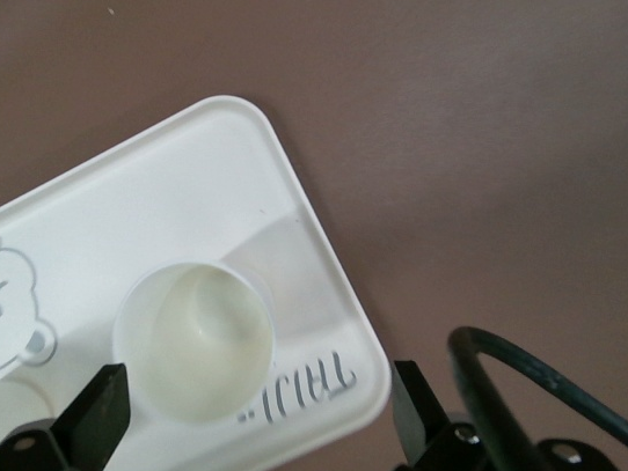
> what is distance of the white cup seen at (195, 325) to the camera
Estimated at 28.7 cm.
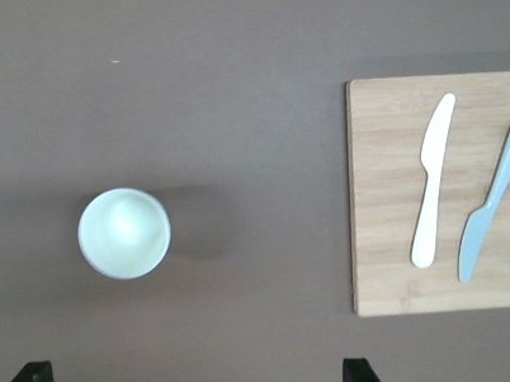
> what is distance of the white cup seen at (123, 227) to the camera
Estimated at 43.4 cm.
